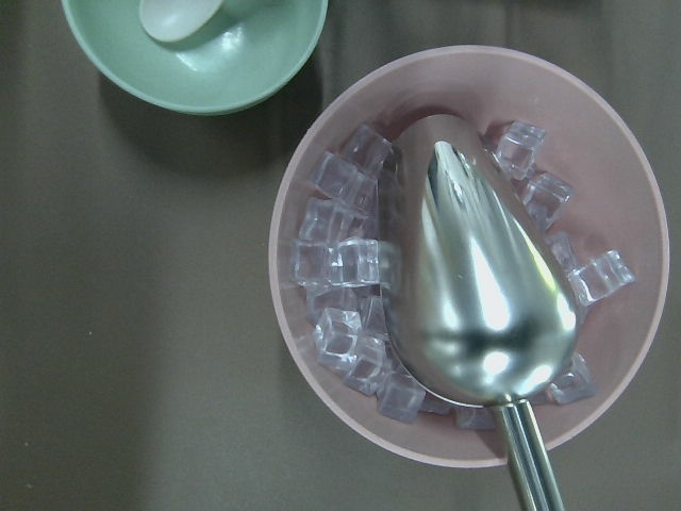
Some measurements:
I want to know how far the surface at column 313, row 262 is from the surface at column 275, row 270. Round it. -> Approx. 4 cm.
I want to know how far the surface at column 215, row 399 is from the surface at column 59, row 491. Round it. -> Approx. 11 cm.
I want to know how far the surface at column 592, row 414 is from the surface at column 447, row 485. Round it. -> Approx. 13 cm.
depth from camera for the surface at column 447, row 485
Round it. -> Approx. 33 cm.
Can you tell me which is farther away, the surface at column 275, row 270 or the surface at column 215, row 399? -> The surface at column 215, row 399.
How far away from the viewer does the surface at column 591, row 400 sit? Round it. -> Approx. 25 cm.
am i right that the surface at column 59, row 491 is further from camera than the surface at column 592, row 414 -> Yep.
